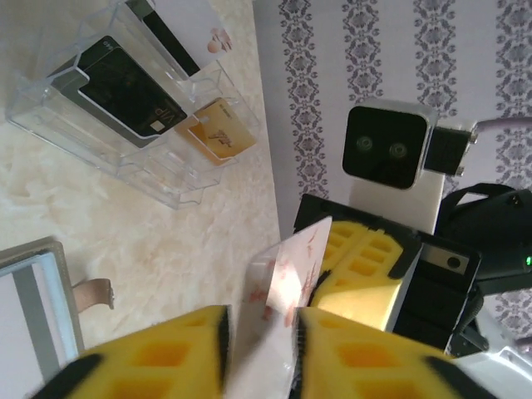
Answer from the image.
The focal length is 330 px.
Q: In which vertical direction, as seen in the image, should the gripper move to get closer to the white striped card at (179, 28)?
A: up
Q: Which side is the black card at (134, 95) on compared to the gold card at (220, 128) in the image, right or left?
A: left
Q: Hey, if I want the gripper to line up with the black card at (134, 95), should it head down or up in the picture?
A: up
